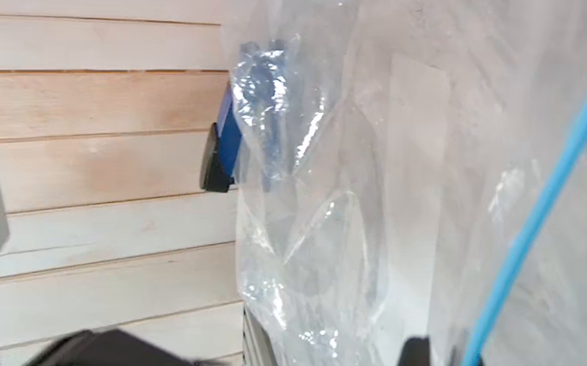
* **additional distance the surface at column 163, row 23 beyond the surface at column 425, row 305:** 14.8 in
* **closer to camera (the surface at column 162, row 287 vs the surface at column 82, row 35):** the surface at column 82, row 35
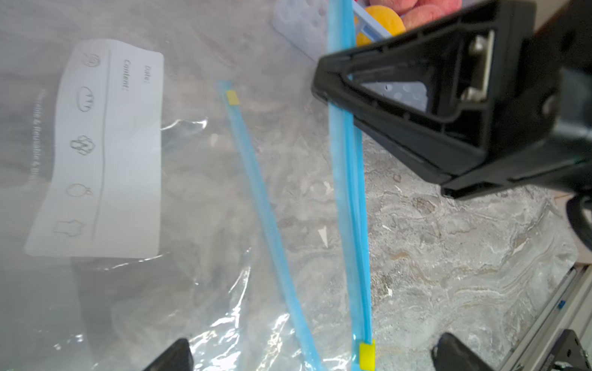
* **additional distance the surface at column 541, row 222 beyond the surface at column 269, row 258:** 7.6 in
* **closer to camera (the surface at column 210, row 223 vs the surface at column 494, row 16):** the surface at column 494, row 16
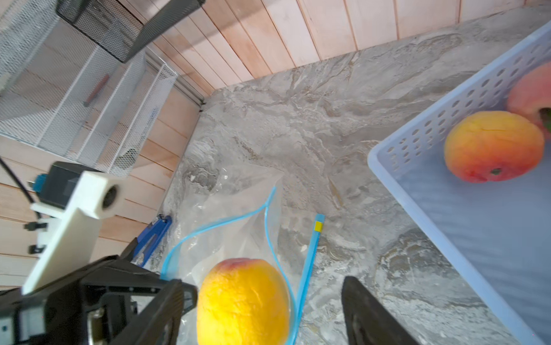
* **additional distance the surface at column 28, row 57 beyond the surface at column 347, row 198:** 2.0 in
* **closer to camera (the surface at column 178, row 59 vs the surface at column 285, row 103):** the surface at column 285, row 103
